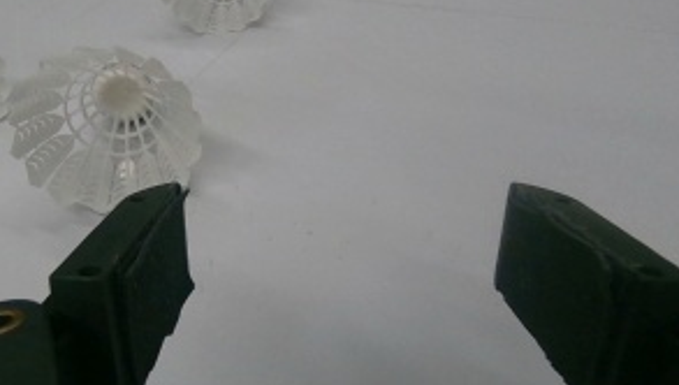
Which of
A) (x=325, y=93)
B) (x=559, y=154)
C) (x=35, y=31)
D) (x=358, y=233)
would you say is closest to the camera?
(x=358, y=233)

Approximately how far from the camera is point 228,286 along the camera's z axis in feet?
0.52

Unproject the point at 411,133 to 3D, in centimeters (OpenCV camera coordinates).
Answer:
(2.9, -2.4, 21.0)

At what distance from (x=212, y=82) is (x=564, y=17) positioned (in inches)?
7.30

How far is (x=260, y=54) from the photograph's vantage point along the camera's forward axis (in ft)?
0.86

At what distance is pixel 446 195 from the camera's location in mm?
184

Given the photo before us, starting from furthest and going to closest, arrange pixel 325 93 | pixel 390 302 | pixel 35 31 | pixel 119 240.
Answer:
pixel 35 31
pixel 325 93
pixel 390 302
pixel 119 240

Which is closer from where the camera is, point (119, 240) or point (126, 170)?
point (119, 240)

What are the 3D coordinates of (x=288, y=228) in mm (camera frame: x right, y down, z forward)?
(-18, 13, 176)

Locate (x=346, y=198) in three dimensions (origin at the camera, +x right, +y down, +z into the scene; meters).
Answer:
(0.002, 0.002, 0.185)

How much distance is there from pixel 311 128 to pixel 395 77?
0.05 metres

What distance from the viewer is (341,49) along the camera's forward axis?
262mm

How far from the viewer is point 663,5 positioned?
27.6 centimetres

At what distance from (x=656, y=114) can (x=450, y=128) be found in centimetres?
8.2

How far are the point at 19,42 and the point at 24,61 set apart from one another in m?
0.03

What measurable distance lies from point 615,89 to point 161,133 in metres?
0.19

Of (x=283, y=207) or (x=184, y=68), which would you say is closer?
(x=283, y=207)

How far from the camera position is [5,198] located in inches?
7.68

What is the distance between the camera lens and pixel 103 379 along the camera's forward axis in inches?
2.56

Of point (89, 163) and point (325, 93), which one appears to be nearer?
point (89, 163)

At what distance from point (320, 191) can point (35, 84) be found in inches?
4.14

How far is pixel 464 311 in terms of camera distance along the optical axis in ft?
0.49

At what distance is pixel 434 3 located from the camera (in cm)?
29.2
